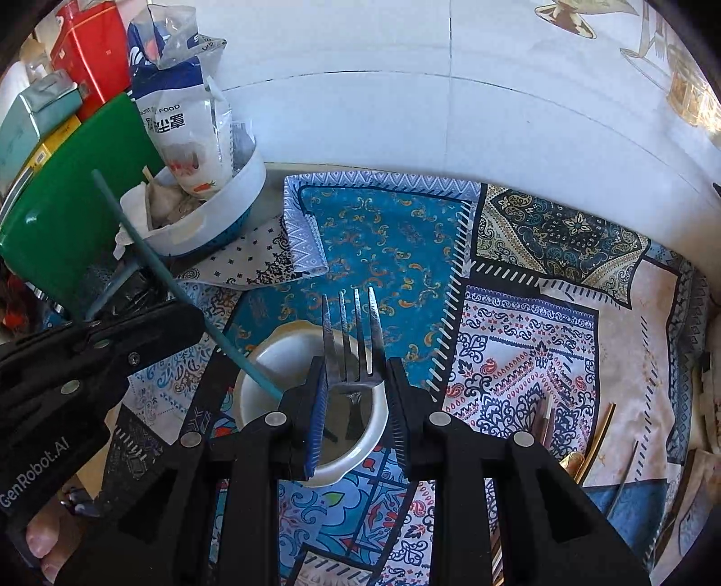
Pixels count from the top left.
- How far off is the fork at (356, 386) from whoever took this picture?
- About 12.3 centimeters
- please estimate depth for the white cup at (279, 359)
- About 16.8 centimeters
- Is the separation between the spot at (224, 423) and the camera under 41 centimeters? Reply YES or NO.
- YES
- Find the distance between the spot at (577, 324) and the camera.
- About 22.8 centimeters
